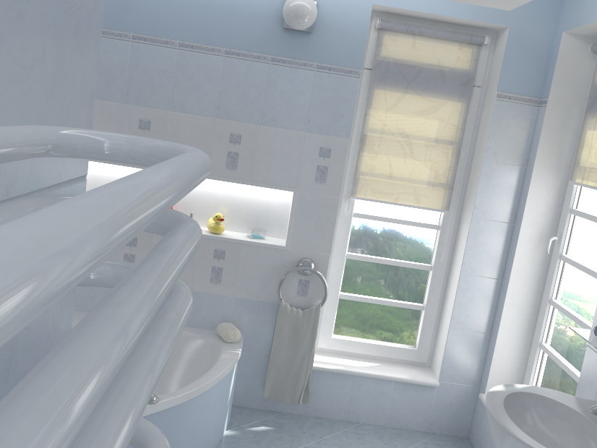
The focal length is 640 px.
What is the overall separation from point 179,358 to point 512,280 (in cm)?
194

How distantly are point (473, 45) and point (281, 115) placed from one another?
118cm

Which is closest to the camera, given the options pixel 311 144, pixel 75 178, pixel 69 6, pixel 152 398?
pixel 69 6

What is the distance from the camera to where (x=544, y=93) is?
3524 mm

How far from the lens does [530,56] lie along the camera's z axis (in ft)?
11.5

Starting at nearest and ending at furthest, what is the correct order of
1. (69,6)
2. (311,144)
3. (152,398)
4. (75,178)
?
1. (69,6)
2. (75,178)
3. (152,398)
4. (311,144)

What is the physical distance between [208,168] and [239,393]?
12.0ft

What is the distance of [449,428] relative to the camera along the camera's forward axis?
3883mm

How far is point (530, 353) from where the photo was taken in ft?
12.0

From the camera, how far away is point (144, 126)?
3.54 metres

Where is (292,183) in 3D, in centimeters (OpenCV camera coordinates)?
(-3, -23, 361)

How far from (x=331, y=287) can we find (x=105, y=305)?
147 inches

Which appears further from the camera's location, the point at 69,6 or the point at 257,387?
the point at 257,387

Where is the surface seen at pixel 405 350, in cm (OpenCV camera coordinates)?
(66, 79, 399)

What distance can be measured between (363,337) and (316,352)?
311 mm

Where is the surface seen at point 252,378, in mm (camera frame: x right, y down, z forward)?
(-272, 919, 3805)

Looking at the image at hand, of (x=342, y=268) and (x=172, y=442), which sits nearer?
(x=172, y=442)

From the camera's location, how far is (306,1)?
3.26 metres

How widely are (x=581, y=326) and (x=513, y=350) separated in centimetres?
61

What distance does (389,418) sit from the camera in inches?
152

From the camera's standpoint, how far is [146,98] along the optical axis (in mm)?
3517

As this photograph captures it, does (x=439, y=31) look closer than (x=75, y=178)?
No

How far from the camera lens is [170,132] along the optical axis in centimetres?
355
